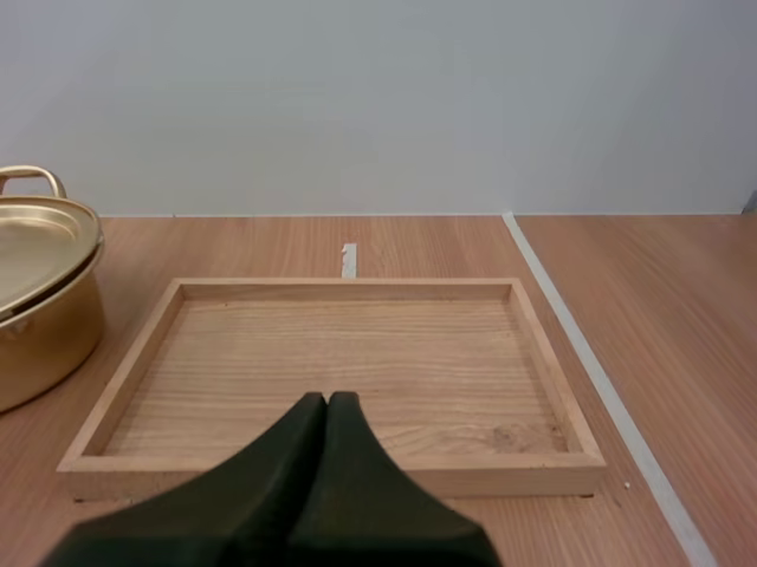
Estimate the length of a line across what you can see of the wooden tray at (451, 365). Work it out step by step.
Real size ≈ 26.1 cm
Edge pixels: (105, 389), (568, 386)
Size in pixels = √((568 − 105)² + (389 − 386)²) = 463 px
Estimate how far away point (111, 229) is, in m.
0.452
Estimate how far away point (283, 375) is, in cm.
28.5
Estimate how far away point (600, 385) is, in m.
0.291
